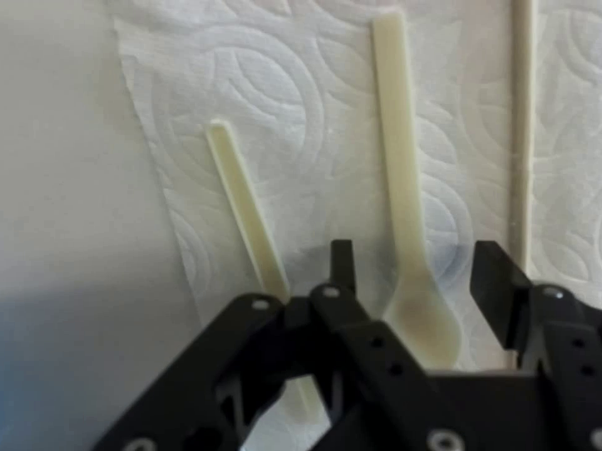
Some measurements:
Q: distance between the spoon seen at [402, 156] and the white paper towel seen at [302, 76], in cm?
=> 4.4 cm
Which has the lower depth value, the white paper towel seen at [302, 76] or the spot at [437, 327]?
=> the white paper towel seen at [302, 76]
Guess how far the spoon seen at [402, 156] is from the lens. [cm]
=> 16.2 cm
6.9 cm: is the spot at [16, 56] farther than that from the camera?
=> yes
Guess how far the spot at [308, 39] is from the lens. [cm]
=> 14.5 cm
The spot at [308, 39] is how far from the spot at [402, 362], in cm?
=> 10.4 cm
